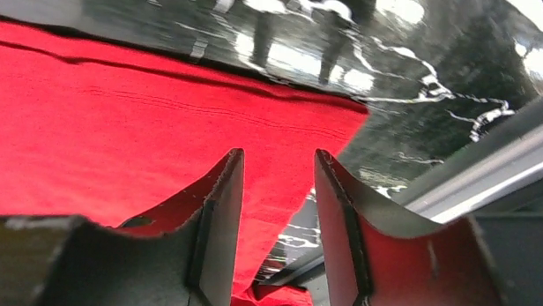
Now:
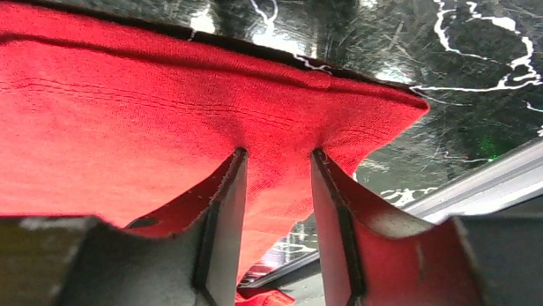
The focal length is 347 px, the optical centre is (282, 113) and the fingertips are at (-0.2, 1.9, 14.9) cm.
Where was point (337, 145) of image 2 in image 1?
[308, 142]
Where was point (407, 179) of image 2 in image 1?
[377, 177]
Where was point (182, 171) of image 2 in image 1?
[196, 161]
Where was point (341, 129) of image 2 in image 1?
[308, 129]
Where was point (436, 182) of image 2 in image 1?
[404, 181]
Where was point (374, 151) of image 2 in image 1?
[340, 149]
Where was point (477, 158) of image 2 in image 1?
[429, 159]
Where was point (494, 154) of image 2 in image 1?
[442, 156]
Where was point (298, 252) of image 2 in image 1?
[302, 247]
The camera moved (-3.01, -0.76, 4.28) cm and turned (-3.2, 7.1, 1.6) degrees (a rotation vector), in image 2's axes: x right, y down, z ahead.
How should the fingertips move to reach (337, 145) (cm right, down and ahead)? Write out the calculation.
In image 1: (308, 142)
Lens distortion: small
Corrected for the turn = (308, 142) rotated by (3.2, -7.1, -1.6) degrees = (265, 122)
Disparity in x = 265 - 337 = -72 px
Pixels from centre = 265 - 282 = -17 px
Depth = (focal length * move right - pixels from centre * move ahead) / disparity = (347 * (-3.01) - (-17) * 4.28) / (-72) = (-1044.47 - (-72.76)) / (-72) = -971.71 / (-72) = 13.5 cm
Right of the camera = (x - centre x) * depth / focal length = (337 - 282) * 13.5 / 347 = 2.1 cm
Down from the camera = (y - centre y) * depth / focal length = (145 - 113) * 13.5 / 347 = 1.2 cm
Offset = (right, down, depth) - fingertips = (2.1, 1.2, 13.5) - (-0.2, 1.9, 14.9) = (2.3, -0.7, -1.4) cm
Between the fingers? maybe
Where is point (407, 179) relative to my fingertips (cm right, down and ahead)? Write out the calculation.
In image 1: (377, 177)
Lens distortion: small
Corrected for the turn = (377, 177) rotated by (3.2, -7.1, -1.6) degrees = (333, 154)
Disparity in x = 333 - 407 = -74 px
Pixels from centre = 333 - 282 = 51 px
Depth = (focal length * move right - pixels from centre * move ahead) / disparity = (347 * (-3.01) - 51 * 4.28) / (-74) = (-1044.47 - 218.28) / (-74) = -1262.75 / (-74) = 17.1 cm
Right of the camera = (x - centre x) * depth / focal length = (407 - 282) * 17.1 / 347 = 6.2 cm
Down from the camera = (y - centre y) * depth / focal length = (179 - 113) * 17.1 / 347 = 3.3 cm
Offset = (right, down, depth) - fingertips = (6.2, 3.3, 17.1) - (-0.2, 1.9, 14.9) = (6.4, 1.4, 2.2) cm
Between the fingers? no
